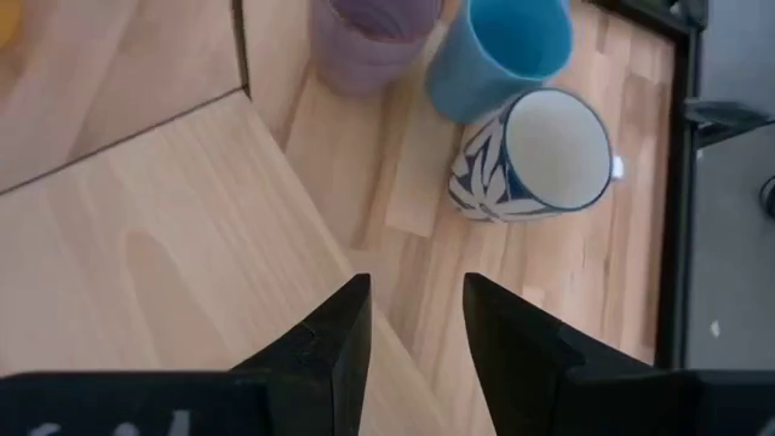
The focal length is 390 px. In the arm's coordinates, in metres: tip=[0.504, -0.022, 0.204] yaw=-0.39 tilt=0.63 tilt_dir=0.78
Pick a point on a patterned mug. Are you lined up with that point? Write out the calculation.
Patterned mug: pixel (532, 158)
Spot straight below the gripper: (325, 299)
Offset right in the image ≈ 0.119 m
Offset up in the image ≈ 0.091 m
Image right, in the arm's axes = (cos(yaw), sin(yaw)) = (cos(-0.39), sin(-0.39)) = (0.925, -0.380)
Image up, in the arm's axes = (-sin(yaw), cos(yaw)) = (0.380, 0.925)
Move = offset right * image right + offset up * image up = 0.119 * (0.925, -0.380) + 0.091 * (0.380, 0.925) = (0.145, 0.039) m
Goal = tip + move = (0.504, -0.022) + (0.145, 0.039) = (0.649, 0.017) m
Distance to move = sqrt(0.145^2 + 0.039^2) = 0.150 m
Lined up (within 0.02 m)? 0.150 >= 0.02, so no
